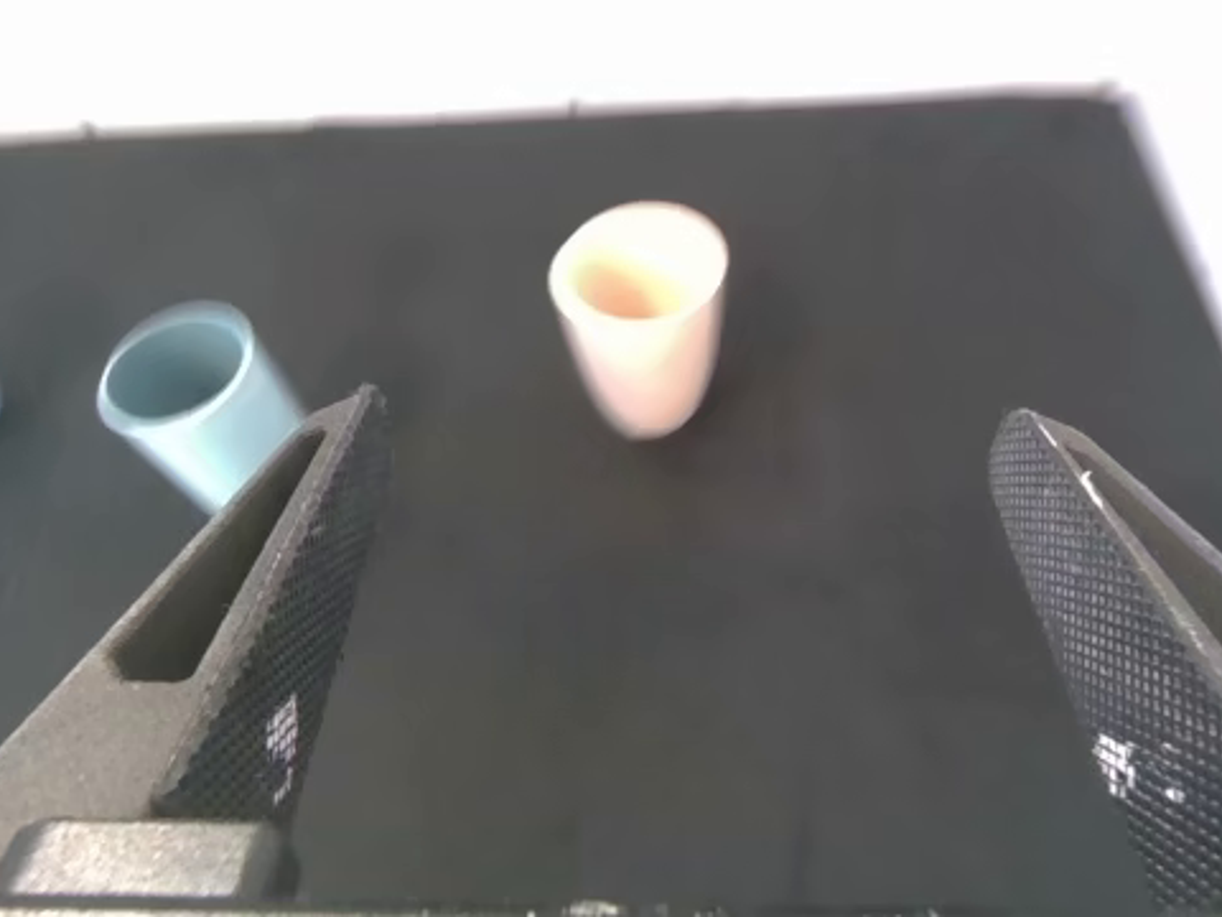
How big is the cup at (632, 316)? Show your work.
Real size ≈ 12.1 cm
Opposite edges: (619, 432), (646, 201)
Apparent size = √((646 − 619)² + (432 − 201)²) = 233 px
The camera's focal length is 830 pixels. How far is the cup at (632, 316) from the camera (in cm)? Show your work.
Depth = focal length × real size / apparent size = 830 × 12.1 / 233 = 43.1 cm
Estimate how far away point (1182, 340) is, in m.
0.469
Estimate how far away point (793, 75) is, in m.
0.602
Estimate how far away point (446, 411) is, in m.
0.484
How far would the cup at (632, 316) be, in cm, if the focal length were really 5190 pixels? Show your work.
Depth = focal length × real size / apparent size = 5190 × 12.1 / 233 = 269.5 cm
